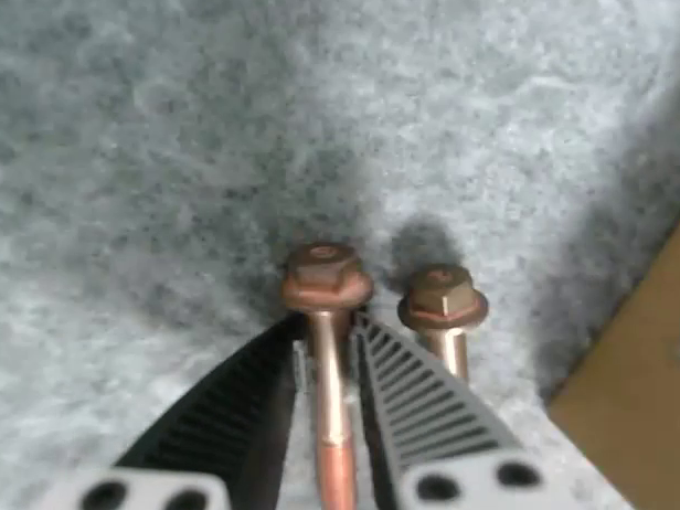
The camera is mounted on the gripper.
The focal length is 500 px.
The distance separating the bolt seen at (325, 282) and the surface at (85, 484) is roughly 2.0 in.
The bolt seen at (325, 282) appears at a camera distance of 3.8 in.
In camera coordinates, the surface at (219, 238) has a depth of 4.0 in.
Comparing how far the surface at (481, 187) and the surface at (85, 484) are from the camera, the farther is the surface at (481, 187).
Relative to the camera, the surface at (53, 396) sits at a depth of 4.1 in.
